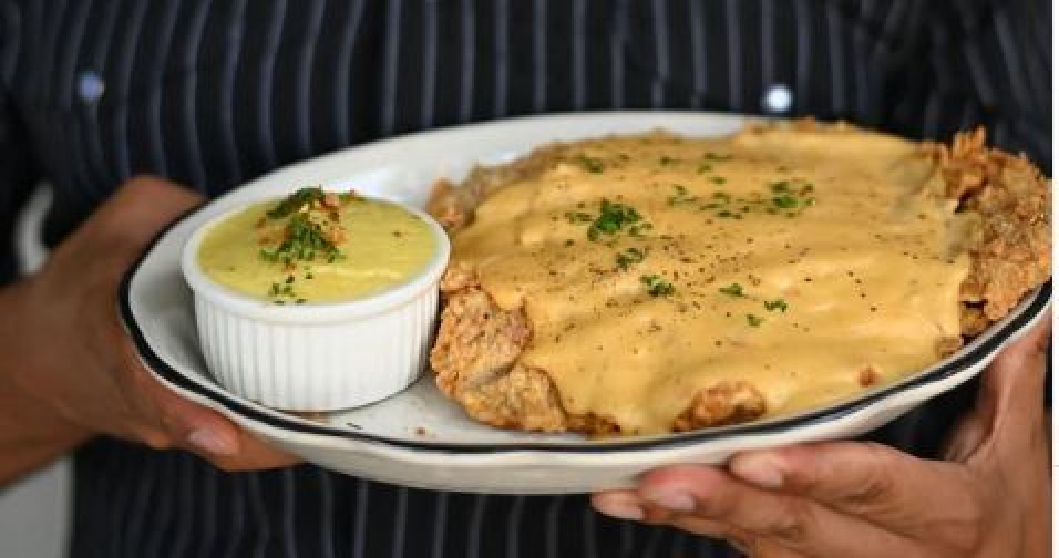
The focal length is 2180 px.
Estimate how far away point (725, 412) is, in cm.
71.5
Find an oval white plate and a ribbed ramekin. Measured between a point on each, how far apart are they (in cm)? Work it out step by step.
Oval white plate: at (435, 419), depth ≈ 77.3 cm
Ribbed ramekin: at (315, 337), depth ≈ 75.9 cm
Offset in the image plane ≈ 5.1 cm
Depth offset = 77.3 - 75.9 = 1.4 cm
Straight-line distance = √(offset in the image plane² + depth offset²) = √(5.1² + 1.4²) = 5.3 cm
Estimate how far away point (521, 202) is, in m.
0.83
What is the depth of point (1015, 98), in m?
0.90
